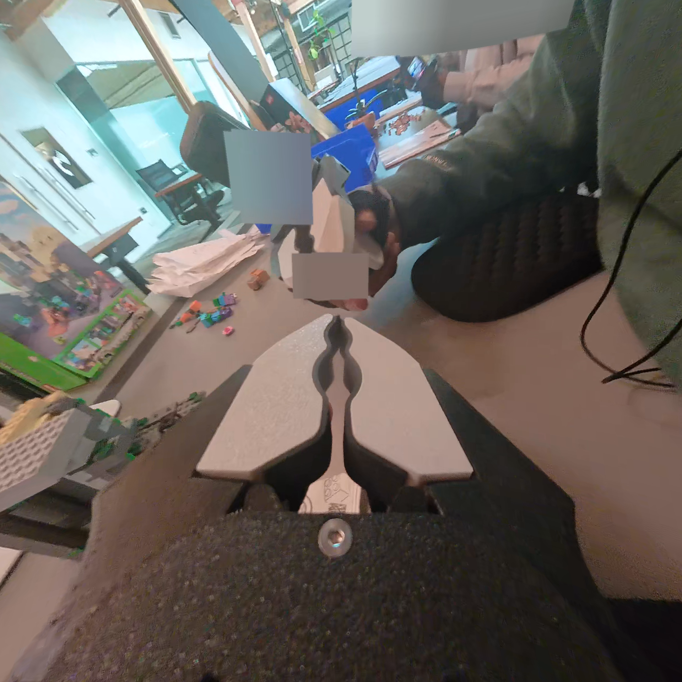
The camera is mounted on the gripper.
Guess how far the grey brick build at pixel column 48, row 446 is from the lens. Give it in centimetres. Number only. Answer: 17.4
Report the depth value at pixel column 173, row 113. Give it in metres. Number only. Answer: 4.899
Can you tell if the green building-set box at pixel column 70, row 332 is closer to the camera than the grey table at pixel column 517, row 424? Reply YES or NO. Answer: NO
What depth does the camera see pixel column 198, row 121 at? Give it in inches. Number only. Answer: 7.6
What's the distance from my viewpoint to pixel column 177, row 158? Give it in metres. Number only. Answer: 4.895
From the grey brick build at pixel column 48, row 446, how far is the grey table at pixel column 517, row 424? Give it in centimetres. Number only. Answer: 28.5
